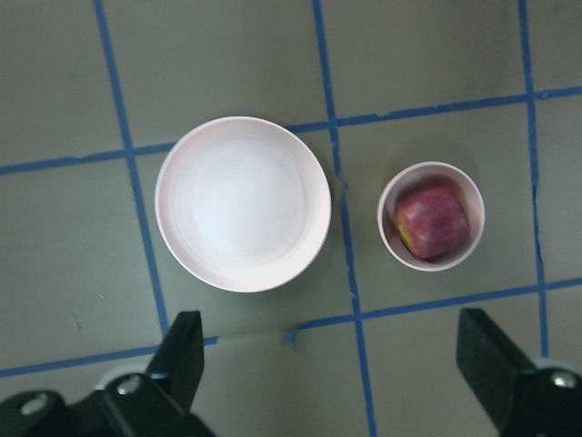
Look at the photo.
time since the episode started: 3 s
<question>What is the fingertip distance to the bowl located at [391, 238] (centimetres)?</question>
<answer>Around 33.9 cm to the bowl located at [391, 238].</answer>
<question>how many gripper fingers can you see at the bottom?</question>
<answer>two</answer>
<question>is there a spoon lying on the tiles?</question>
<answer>no, there isn't</answer>
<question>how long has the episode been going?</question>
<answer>it's been going for 3 seconds.</answer>
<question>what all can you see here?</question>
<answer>a white plate, a small bowl with a red fruit in it, a tiled surface with blue lines, and two black gripper fingers.</answer>
